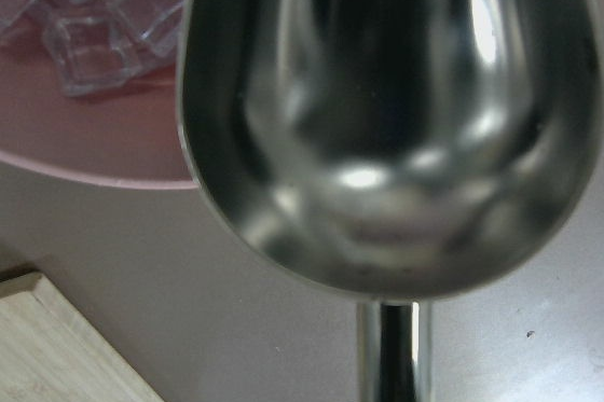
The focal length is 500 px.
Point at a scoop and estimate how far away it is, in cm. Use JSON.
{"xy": [389, 85], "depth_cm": 13.5}
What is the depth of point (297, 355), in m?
0.36
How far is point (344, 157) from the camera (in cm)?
13.1
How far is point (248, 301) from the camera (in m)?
0.32
